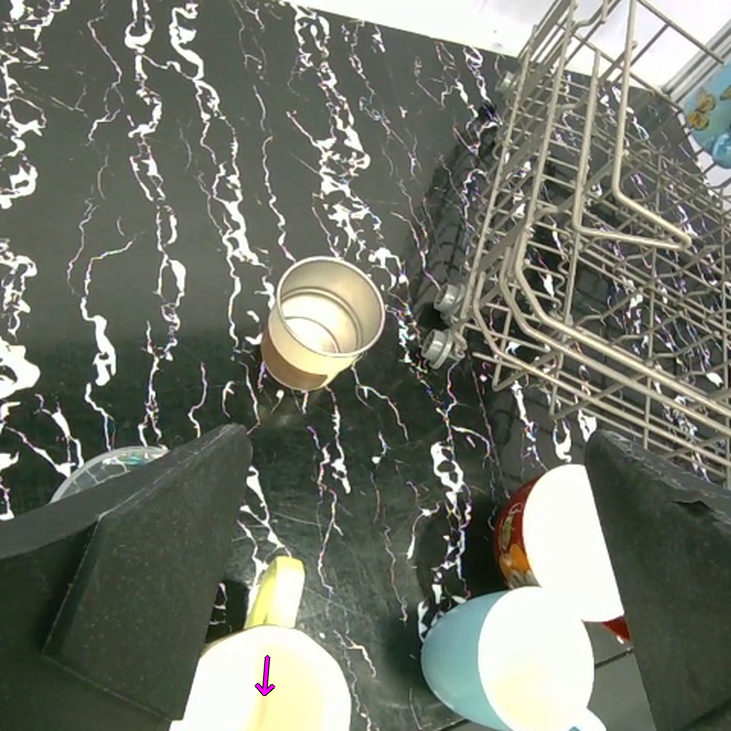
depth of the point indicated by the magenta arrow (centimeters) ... 28
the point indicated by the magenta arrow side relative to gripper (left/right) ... left
